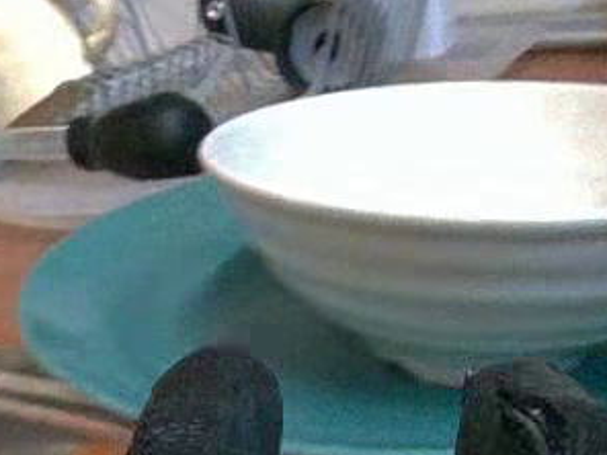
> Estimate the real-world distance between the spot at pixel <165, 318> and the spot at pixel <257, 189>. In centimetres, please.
8.5
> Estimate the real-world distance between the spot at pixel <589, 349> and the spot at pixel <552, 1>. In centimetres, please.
62.0
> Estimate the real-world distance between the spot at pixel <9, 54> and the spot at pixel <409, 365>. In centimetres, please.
37.0
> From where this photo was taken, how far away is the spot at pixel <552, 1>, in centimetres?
75.4
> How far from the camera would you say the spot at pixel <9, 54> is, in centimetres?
49.5
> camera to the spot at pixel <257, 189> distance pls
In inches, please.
7.4
